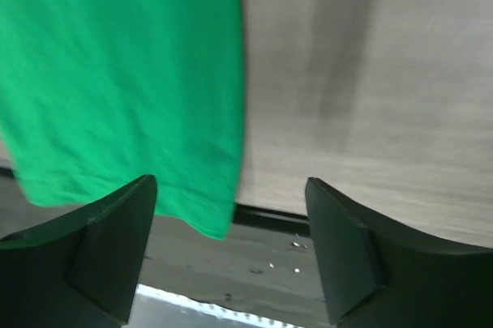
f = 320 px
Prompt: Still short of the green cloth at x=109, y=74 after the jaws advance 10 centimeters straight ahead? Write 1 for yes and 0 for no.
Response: 0

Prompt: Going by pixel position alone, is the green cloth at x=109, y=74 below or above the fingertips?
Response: In the photo, the green cloth at x=109, y=74 is above the fingertips.

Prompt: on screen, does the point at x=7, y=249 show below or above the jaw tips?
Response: The point at x=7, y=249 appears below the jaw tips in the picture.

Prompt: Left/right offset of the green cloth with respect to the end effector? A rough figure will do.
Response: It comes to 7 centimeters left.

